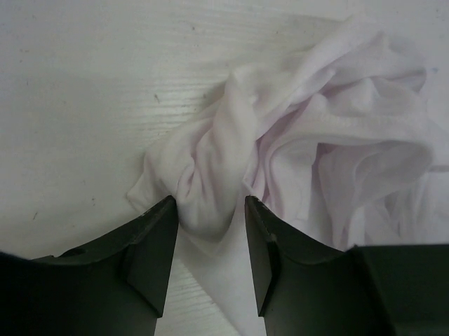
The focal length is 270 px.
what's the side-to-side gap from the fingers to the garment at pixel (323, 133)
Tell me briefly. 61 mm to the right or so.
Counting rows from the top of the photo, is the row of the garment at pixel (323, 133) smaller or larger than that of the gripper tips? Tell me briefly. The row number is smaller for the garment at pixel (323, 133).
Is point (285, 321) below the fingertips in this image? Yes.
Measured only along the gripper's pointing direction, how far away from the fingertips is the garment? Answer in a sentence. I'd say 26 mm.
